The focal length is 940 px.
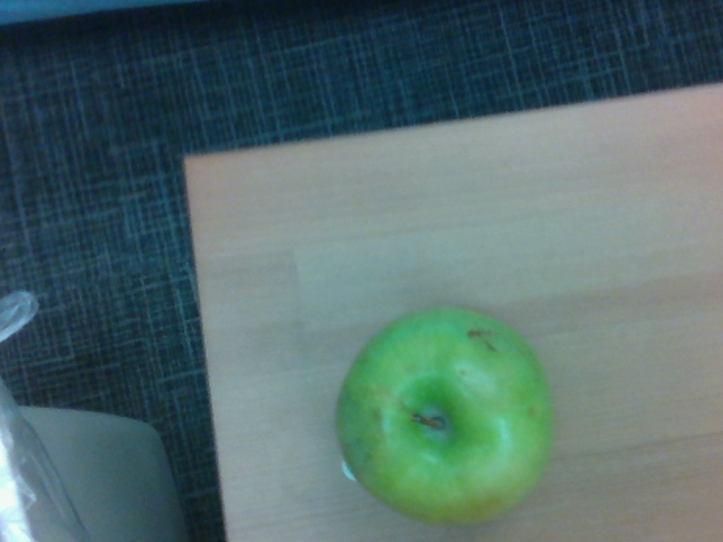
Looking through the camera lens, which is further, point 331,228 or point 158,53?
point 158,53

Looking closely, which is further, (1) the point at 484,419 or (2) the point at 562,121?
(2) the point at 562,121

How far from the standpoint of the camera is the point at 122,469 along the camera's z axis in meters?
0.65

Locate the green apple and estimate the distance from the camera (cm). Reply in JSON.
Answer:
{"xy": [447, 414], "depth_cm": 29.2}

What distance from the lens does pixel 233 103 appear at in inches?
34.17

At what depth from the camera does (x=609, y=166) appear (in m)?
0.36

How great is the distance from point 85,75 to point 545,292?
24.99 inches

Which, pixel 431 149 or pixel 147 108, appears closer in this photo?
pixel 431 149

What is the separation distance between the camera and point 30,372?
0.84m

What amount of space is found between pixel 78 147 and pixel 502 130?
591 mm

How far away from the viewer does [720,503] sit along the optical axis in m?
0.34

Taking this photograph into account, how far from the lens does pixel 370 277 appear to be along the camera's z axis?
36.0cm

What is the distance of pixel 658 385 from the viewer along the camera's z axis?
0.35 metres

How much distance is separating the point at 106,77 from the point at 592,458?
2.167 ft

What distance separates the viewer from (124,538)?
0.60 m

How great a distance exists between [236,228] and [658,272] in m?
0.16

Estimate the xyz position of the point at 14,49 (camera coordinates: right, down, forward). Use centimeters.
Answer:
(-30.9, -19.8, 88.1)

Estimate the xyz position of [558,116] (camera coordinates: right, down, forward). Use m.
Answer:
(0.076, -0.060, 0.366)
